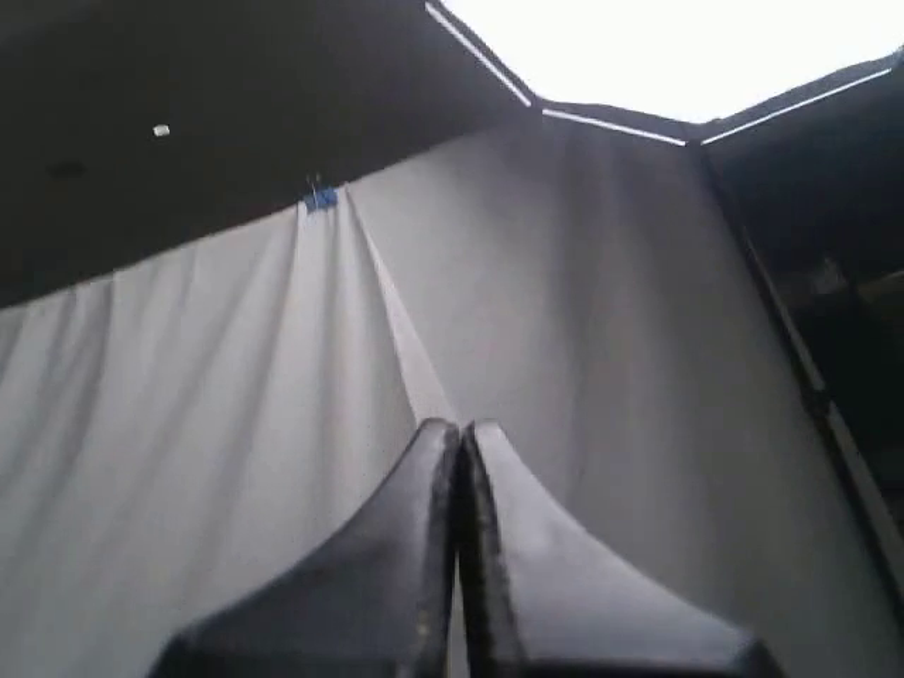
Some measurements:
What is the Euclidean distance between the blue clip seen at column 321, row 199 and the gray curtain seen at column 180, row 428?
Approximately 45.2 centimetres

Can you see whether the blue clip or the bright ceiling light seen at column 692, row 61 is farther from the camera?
The blue clip

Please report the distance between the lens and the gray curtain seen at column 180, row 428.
Approximately 113.4 centimetres

